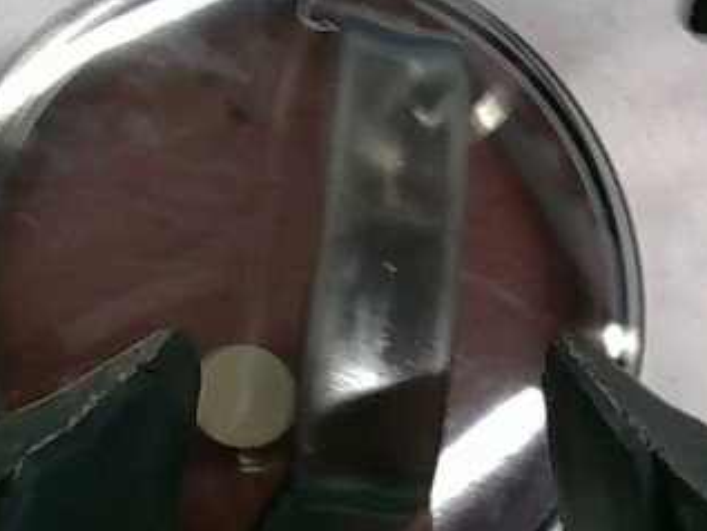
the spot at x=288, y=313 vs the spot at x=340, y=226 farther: spot at x=288, y=313
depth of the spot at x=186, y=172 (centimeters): 18
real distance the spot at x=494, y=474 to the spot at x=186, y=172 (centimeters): 9
